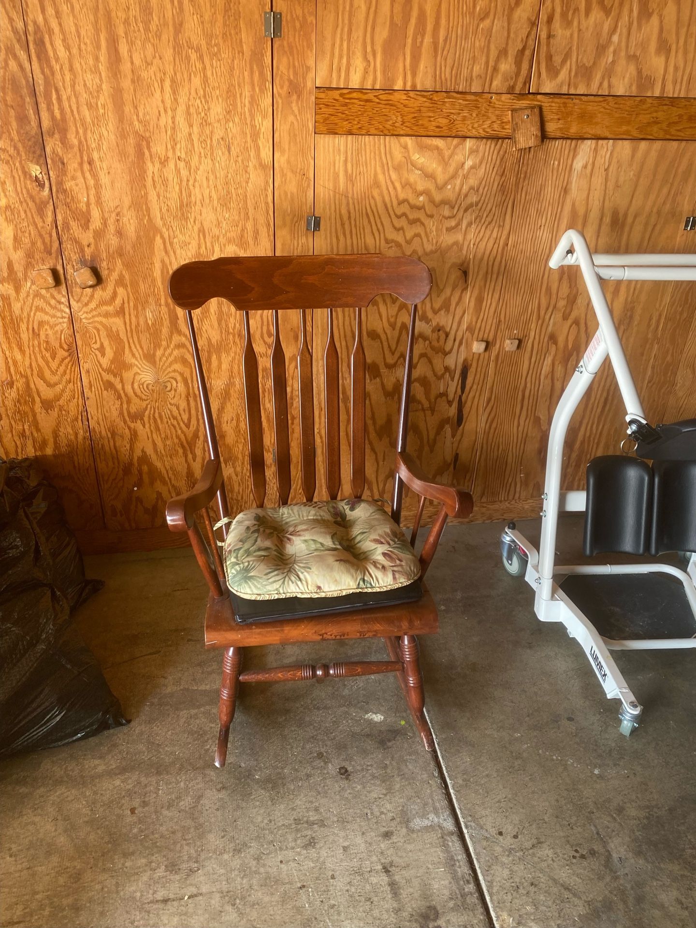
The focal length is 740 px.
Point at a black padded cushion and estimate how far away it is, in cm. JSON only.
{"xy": [320, 604], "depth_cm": 151.5}
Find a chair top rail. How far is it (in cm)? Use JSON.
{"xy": [299, 280], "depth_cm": 171.0}
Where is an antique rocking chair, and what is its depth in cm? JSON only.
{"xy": [312, 525], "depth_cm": 169.4}
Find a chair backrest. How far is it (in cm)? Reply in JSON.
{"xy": [302, 297], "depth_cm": 172.6}
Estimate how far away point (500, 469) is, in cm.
248.8
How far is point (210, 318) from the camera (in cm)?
207.0
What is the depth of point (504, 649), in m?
2.03
